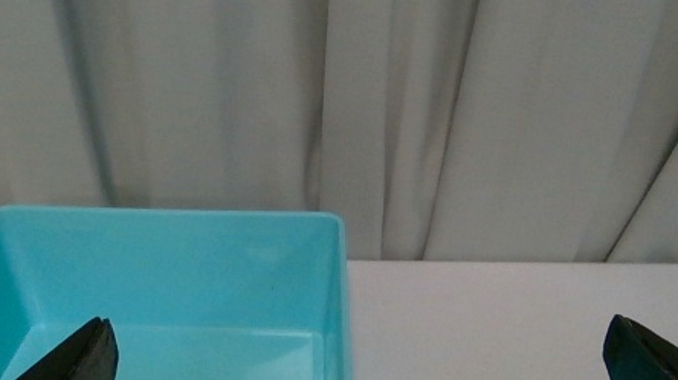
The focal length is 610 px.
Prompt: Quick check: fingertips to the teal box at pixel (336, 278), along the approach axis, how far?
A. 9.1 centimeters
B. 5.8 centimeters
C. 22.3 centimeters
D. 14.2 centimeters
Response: C

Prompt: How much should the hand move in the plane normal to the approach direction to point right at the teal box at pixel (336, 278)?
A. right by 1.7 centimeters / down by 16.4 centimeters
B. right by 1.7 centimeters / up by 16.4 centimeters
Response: A

